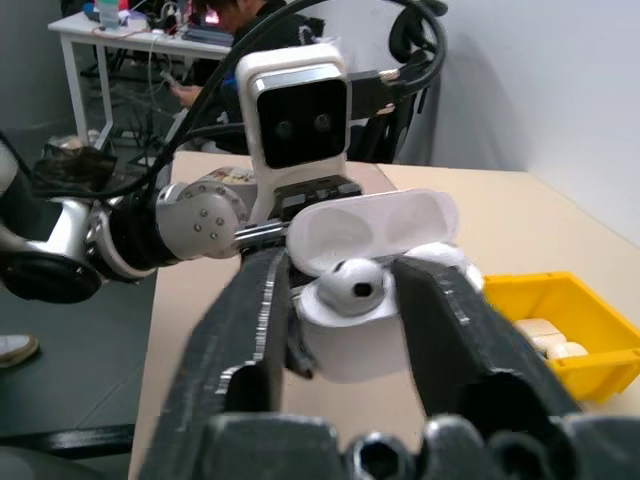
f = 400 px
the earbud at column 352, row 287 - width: 1.8 cm
